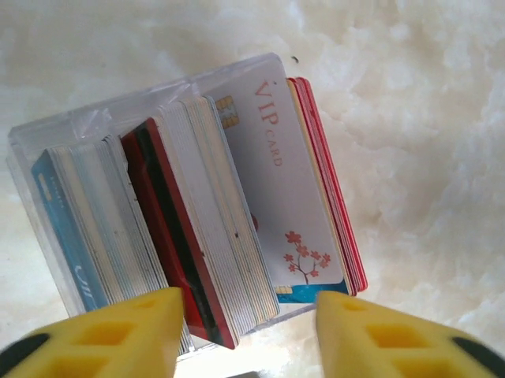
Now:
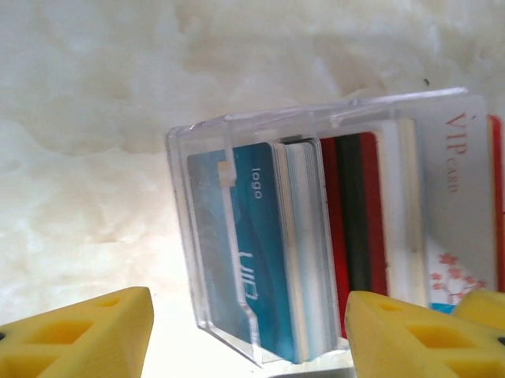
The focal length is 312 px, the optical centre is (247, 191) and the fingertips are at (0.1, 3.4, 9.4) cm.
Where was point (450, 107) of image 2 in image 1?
[252, 76]
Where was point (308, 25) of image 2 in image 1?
[144, 19]
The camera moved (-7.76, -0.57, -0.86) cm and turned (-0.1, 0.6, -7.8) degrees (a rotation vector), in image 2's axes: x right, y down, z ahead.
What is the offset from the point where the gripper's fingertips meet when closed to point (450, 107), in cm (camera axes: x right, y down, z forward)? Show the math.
In image 1: (252, 76)
Lens distortion: small
With the camera's turn undone = (252, 76) rotated by (0.1, -0.6, 7.8) degrees = (264, 77)
Parallax in x = 264 - 450 = -186 px
Pixels from centre = 264 - 247 = 17 px
Depth = (focal length * move right - pixels from centre * move ahead) / parallax = (312 * (-7.76) - 17 * (-0.86)) / (-186) = (-2421.12 - (-14.62)) / (-186) = -2406.5 / (-186) = 12.9 cm
Right of the camera: about 8.5 cm
Down from the camera: about -3.6 cm
From the fingertips = (right, down, depth) - fingertips = (8.5, -3.6, 12.9) - (0.1, 3.4, 9.4) = (8.4, -7.0, 3.5) cm
If I closed now, would that point be between the fingertips? no
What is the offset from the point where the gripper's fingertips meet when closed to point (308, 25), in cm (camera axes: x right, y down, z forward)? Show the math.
In image 1: (144, 19)
Lens distortion: small
With the camera's turn undone = (144, 19) rotated by (0.1, -0.6, 7.8) degrees = (165, 5)
Parallax in x = 165 - 308 = -143 px
Pixels from centre = 165 - 247 = -82 px
Depth = (focal length * move right - pixels from centre * move ahead) / parallax = (312 * (-7.76) - (-82) * (-0.86)) / (-143) = (-2421.12 - 70.52) / (-143) = -2491.64 / (-143) = 17.4 cm
Right of the camera: about 3.5 cm
Down from the camera: about -9.4 cm
From the fingertips = (right, down, depth) - fingertips = (3.5, -9.4, 17.4) - (0.1, 3.4, 9.4) = (3.4, -12.8, 8.0) cm
If I closed now, would that point be between the fingertips? no
